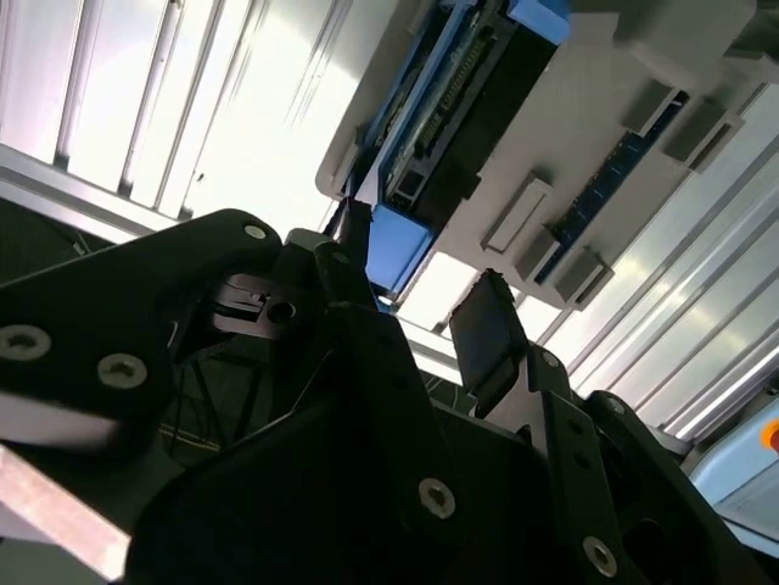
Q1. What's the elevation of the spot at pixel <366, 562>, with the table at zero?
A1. 26.8 centimetres

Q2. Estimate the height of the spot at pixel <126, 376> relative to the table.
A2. 25.4 centimetres

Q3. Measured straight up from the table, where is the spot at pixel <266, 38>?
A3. 0.0 centimetres

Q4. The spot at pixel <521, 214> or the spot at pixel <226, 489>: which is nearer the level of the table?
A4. The spot at pixel <521, 214>

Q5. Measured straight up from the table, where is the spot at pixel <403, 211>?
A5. 15.5 centimetres

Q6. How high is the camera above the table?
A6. 30.3 centimetres

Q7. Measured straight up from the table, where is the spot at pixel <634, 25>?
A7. 14.0 centimetres

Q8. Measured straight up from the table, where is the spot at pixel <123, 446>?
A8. 26.0 centimetres

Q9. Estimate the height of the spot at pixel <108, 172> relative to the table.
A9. 0.0 centimetres

